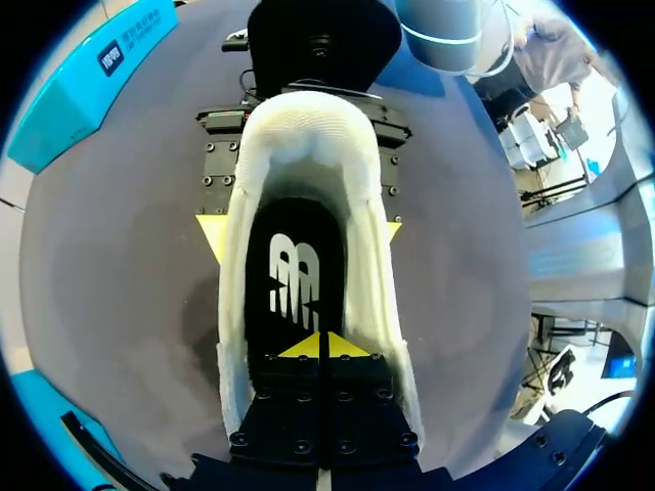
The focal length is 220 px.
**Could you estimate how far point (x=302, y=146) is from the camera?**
approximately 2.5 inches

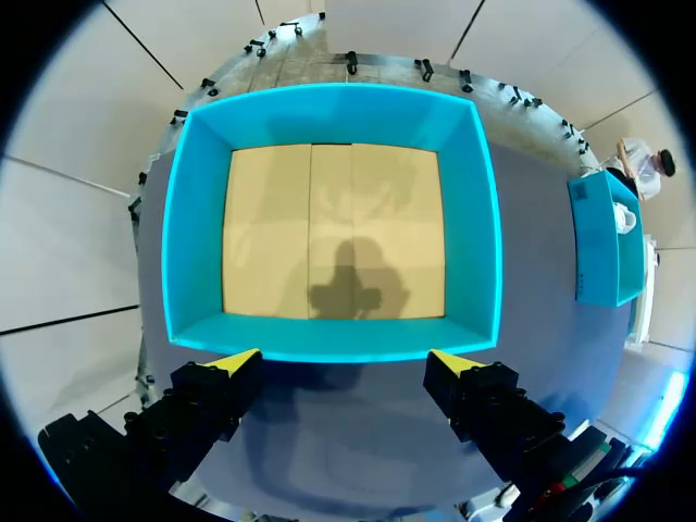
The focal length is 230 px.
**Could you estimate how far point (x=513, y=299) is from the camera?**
approximately 13.6 inches

